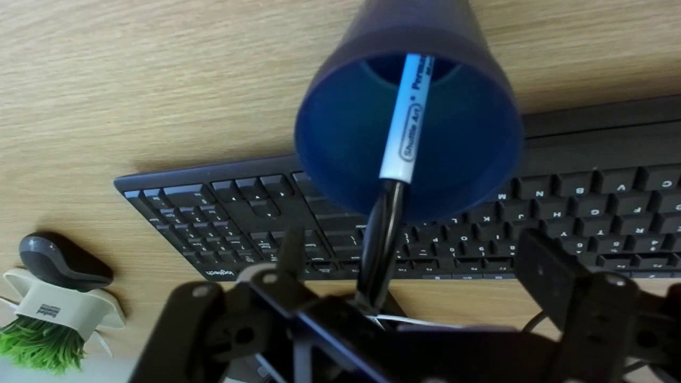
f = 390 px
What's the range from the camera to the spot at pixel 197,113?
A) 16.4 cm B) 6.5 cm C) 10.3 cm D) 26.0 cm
D
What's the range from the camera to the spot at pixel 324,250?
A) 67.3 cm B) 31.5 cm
B
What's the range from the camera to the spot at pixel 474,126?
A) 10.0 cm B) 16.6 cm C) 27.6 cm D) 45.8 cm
B
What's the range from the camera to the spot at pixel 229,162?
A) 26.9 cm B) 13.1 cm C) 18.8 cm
A
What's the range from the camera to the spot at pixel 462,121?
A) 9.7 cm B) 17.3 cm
B
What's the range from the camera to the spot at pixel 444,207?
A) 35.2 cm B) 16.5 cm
B
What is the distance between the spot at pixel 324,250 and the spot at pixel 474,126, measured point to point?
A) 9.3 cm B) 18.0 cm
B
